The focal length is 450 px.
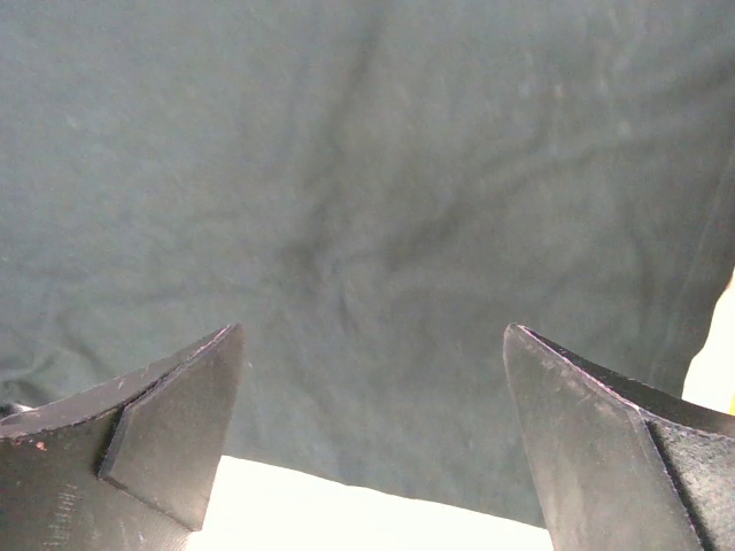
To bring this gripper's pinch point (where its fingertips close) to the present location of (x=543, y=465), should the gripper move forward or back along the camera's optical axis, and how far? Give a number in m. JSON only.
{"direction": "back", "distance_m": 0.033}

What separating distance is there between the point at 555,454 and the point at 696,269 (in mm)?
172

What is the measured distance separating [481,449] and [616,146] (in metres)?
0.179

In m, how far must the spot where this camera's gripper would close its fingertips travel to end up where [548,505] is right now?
0.069

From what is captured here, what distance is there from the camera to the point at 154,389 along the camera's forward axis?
0.301 ft

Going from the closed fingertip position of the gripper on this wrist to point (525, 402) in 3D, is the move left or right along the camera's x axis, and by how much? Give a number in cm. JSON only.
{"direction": "right", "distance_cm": 4.4}

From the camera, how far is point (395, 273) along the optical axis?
241 millimetres

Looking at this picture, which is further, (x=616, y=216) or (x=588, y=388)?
(x=616, y=216)

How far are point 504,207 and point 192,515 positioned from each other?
0.185 m

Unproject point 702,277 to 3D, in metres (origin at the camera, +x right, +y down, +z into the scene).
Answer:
(0.164, -0.003, 0.225)

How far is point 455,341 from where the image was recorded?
0.249m

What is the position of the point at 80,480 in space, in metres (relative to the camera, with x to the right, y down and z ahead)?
(-0.046, 0.030, 0.069)

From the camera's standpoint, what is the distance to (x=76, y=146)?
0.787 feet

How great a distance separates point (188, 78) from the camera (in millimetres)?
224

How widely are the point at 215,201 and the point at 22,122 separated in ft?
0.368

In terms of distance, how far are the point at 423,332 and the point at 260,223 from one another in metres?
0.106

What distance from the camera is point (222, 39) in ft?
0.712

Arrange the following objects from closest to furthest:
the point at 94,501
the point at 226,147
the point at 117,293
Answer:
the point at 94,501, the point at 226,147, the point at 117,293

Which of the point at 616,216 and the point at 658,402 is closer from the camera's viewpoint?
the point at 658,402

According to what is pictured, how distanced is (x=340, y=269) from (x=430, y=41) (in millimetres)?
119

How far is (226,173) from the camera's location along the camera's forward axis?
23.5cm

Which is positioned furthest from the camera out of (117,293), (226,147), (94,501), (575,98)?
(117,293)

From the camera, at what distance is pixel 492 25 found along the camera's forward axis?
204 millimetres

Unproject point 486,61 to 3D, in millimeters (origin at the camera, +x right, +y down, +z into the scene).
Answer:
(51, -103, 208)

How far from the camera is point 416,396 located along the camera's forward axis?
26.0cm

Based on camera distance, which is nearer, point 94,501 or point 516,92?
point 94,501

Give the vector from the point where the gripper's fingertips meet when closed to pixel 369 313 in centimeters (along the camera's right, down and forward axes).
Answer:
(-0.3, -0.1, 10.0)
